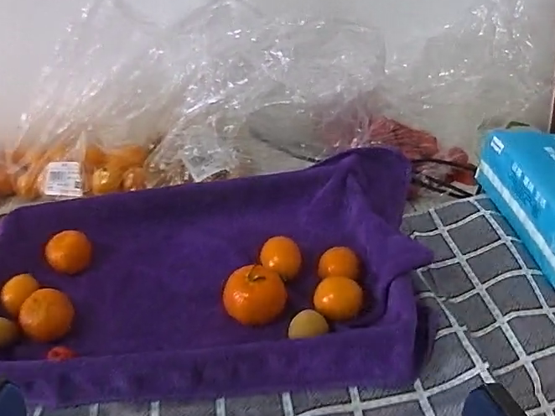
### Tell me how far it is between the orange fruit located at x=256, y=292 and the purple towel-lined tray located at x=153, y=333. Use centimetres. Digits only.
8.5

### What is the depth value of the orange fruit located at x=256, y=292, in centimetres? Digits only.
35.0

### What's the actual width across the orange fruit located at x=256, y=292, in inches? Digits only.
1.7

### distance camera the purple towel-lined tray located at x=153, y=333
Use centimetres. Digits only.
37.1

